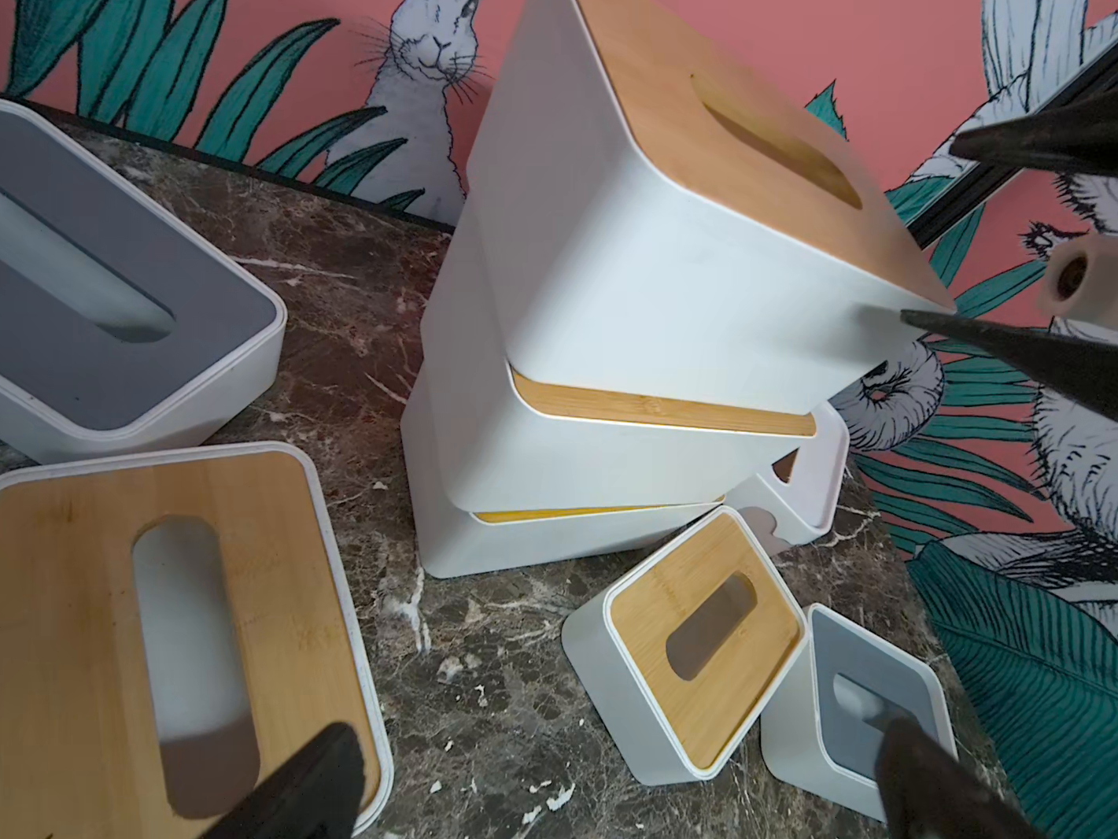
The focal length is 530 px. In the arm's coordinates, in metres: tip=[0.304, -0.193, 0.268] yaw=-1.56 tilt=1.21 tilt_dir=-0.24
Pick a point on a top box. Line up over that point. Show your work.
Top box: at (708, 263)
Where the gripper would land: (360, 832)
Offset right in the image ≈ 0.025 m
Offset up in the image ≈ 0.136 m
Image right, in the arm's axes = (cos(yaw), sin(yaw)) = (cos(-1.56), sin(-1.56)) = (0.011, -1.000)
Image up, in the arm's axes = (-sin(yaw), cos(yaw)) = (1.000, 0.011)
Move = offset right · image right + offset up · image up = 0.025 · (0.011, -1.000) + 0.136 · (1.000, 0.011) = (0.136, -0.024) m
Target = tip + move = (0.304, -0.193) + (0.136, -0.024) = (0.440, -0.217) m
Distance to move = √(0.136² + (-0.024)²) = 0.138 m
Lined up before moving (within 0.02 m)? 0.138 ≥ 0.02, so no
